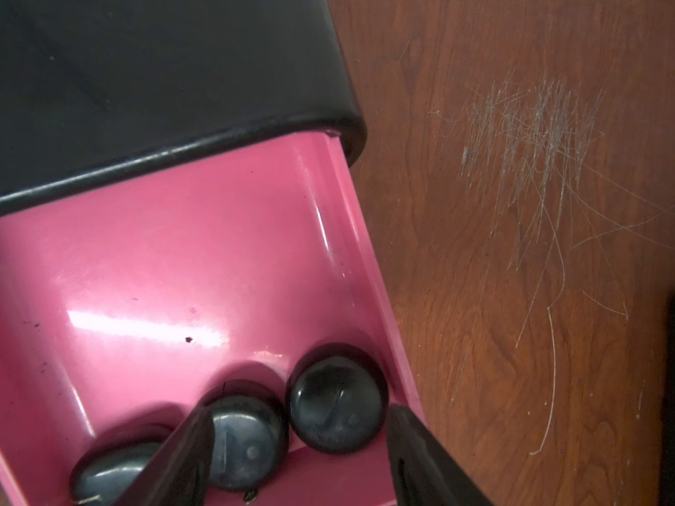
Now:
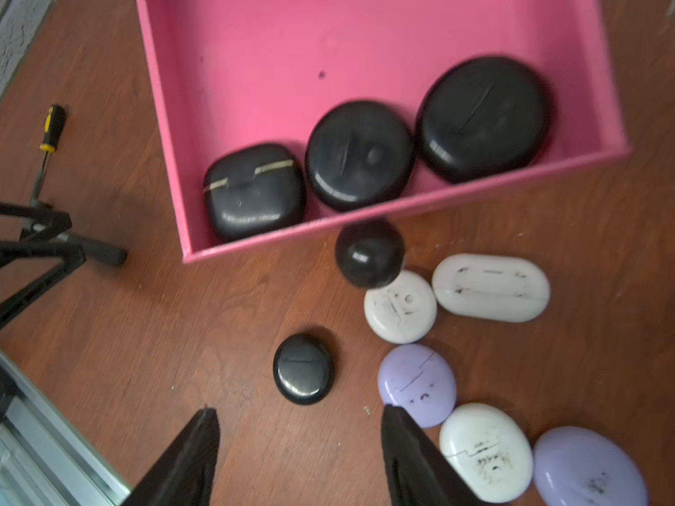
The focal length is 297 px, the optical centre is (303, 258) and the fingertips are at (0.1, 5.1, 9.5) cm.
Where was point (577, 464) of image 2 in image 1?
out of view
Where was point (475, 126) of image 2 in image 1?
[333, 420]
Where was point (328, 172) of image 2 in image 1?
[212, 471]
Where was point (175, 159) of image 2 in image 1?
[17, 481]
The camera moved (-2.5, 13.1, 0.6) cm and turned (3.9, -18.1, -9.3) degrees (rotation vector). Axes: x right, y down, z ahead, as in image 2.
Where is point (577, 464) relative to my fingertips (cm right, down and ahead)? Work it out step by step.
In image 1: out of view, so can't triangulate
Depth by eye ≈ 16.2 cm
Right of the camera ≈ 15.0 cm
Down from the camera ≈ 10.5 cm
Offset = (right, down, depth) - fingertips = (15.0, 10.5, 16.2) - (0.1, 5.1, 9.5) = (14.9, 5.4, 6.7) cm
Would the fingertips close on that exact spot? no
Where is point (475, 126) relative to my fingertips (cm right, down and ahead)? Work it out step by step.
In image 1: (333, 420)
Lens distortion: small
With the camera's turn undone = (333, 420) rotated by (-3.9, 18.1, 9.3) degrees = (405, 472)
Shift in y = 472 - 126 = 346 px
Pixels from centre = 472 - 258 = 214 px
Depth = (focal length · move down - pixels from centre · move ahead) / shift = (297 · 13.1 - 214 · 0.6) / 346 = (3890.7 - 128.4) / 346 = 3762.3 / 346 = 10.9 cm
Right of the camera ≈ 6.3 cm
Down from the camera ≈ -4.6 cm
Offset = (right, down, depth) - fingertips = (6.3, -4.6, 10.9) - (0.1, 5.1, 9.5) = (6.2, -9.7, 1.4) cm
Would the fingertips close on that exact spot? no
